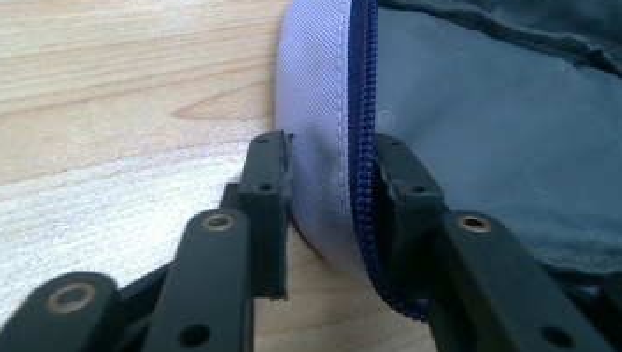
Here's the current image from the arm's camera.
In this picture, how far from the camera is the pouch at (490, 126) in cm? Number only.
13.2

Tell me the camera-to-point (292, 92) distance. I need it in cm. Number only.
9.5

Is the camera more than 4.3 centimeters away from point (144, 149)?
Yes.

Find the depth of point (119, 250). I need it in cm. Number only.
9.2

